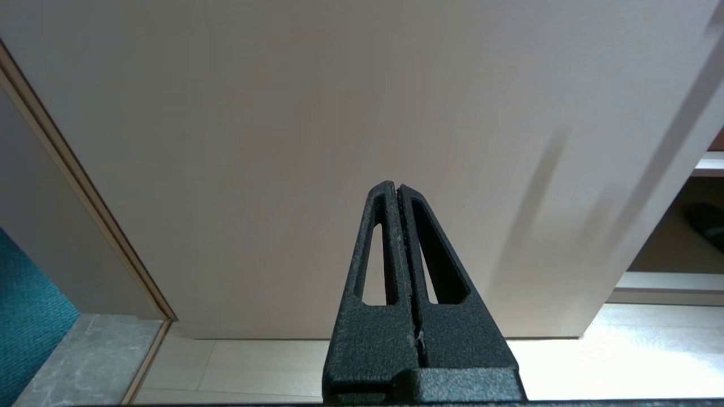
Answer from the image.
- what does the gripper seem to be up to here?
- It seems to be facing or approaching a door, maybe to open or close it, with nothing visibly held.
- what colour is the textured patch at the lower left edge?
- teal blue
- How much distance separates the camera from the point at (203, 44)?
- 452 mm
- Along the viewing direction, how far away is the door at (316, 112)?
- 506 mm
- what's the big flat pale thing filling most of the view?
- looks like a door
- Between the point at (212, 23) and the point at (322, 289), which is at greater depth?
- The point at (322, 289)
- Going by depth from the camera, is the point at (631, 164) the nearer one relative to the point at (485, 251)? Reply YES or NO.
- YES
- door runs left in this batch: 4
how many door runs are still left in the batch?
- There are 4 door runs left.
